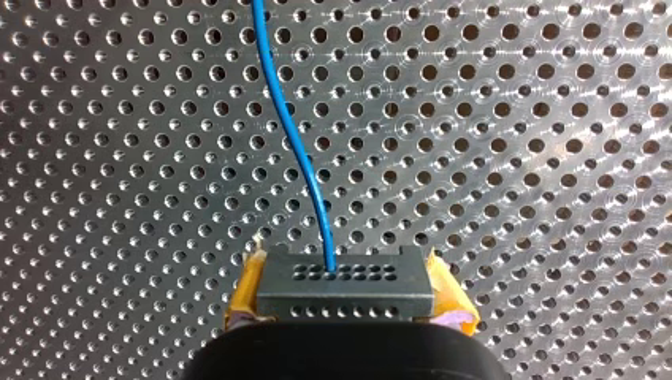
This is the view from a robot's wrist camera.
Compute the depth of the table near x=515, y=159 in camera coordinates. Answer: ~10.8 in
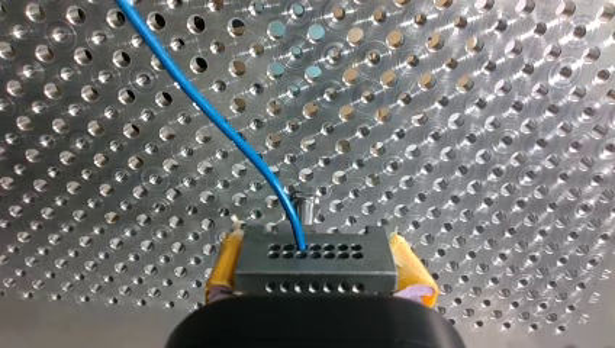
Compute the depth of the point at x=488, y=87 in camera coordinates. Answer: ~9.2 in
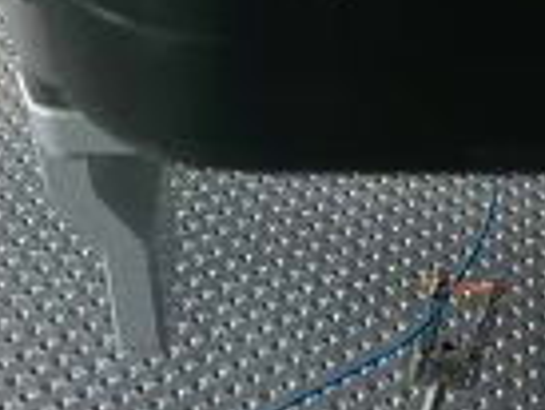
Compute the depth of the point at x=181, y=324 in camera coordinates. Answer: ~27.9 in
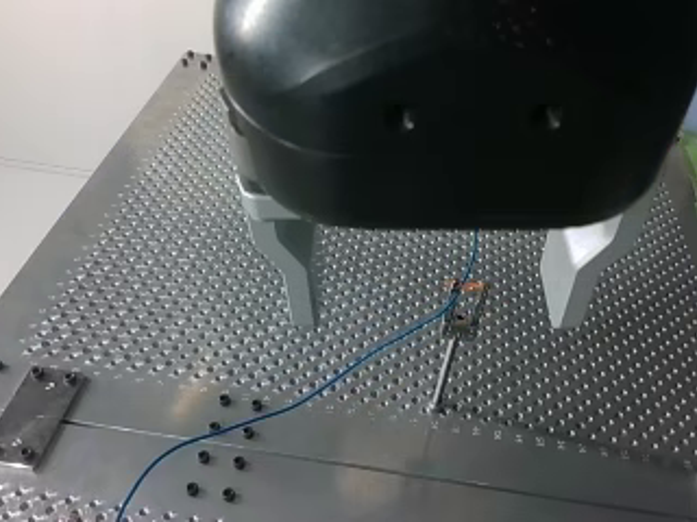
Compute the depth of the clip near x=458, y=318 in camera coordinates. Answer: ~21.7 in
